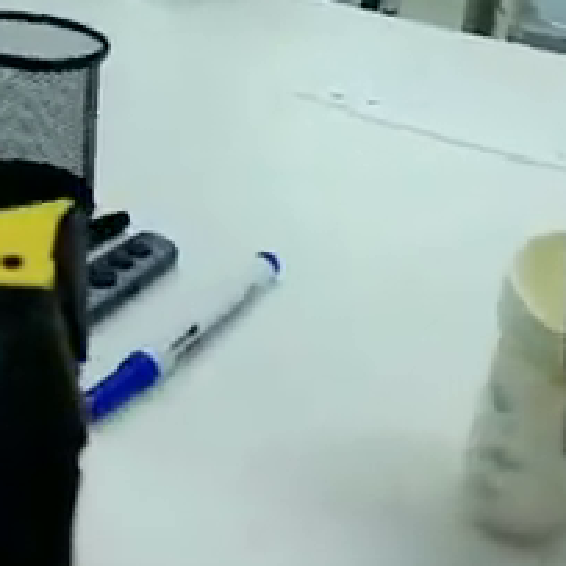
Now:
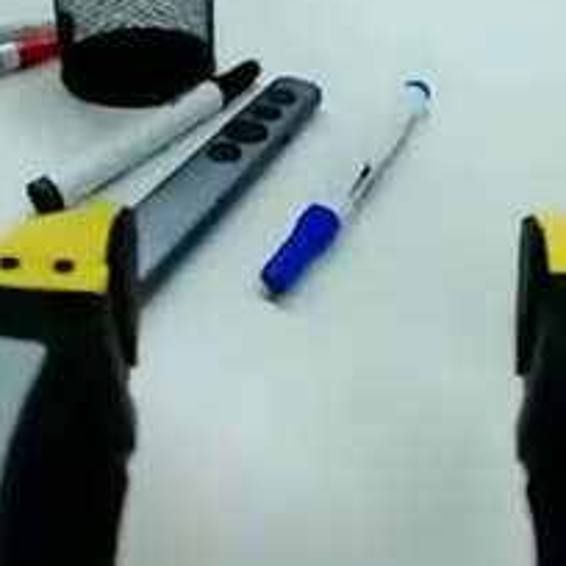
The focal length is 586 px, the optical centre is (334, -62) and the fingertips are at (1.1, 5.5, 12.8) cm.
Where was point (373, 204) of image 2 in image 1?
[200, 359]
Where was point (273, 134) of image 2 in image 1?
[121, 283]
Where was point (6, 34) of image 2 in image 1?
out of view
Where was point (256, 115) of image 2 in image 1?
[110, 263]
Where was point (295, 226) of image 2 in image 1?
[118, 367]
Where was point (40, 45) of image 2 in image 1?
out of view
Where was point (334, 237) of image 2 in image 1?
[152, 382]
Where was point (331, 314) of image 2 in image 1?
[146, 447]
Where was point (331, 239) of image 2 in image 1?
[149, 384]
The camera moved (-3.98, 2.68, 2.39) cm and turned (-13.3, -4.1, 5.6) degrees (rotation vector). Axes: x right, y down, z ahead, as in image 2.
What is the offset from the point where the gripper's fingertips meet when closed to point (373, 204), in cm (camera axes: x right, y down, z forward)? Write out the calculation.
In image 1: (200, 359)
Lens distortion: too large to triangulate
Depth by eye ≈ 20.0 cm
Right of the camera ≈ 1.4 cm
Down from the camera ≈ 9.8 cm
Offset = (right, down, depth) - fingertips = (1.4, 9.8, 20.0) - (1.1, 5.5, 12.8) = (0.3, 4.3, 7.2) cm
Between the fingers? no
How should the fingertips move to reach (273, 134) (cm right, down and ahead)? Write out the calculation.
In image 1: (121, 283)
Lens distortion: too large to triangulate
Depth by eye ≈ 21.9 cm
Right of the camera ≈ -2.4 cm
Down from the camera ≈ 7.7 cm
Offset = (right, down, depth) - fingertips = (-2.4, 7.7, 21.9) - (1.1, 5.5, 12.8) = (-3.5, 2.2, 9.1) cm
Between the fingers? no
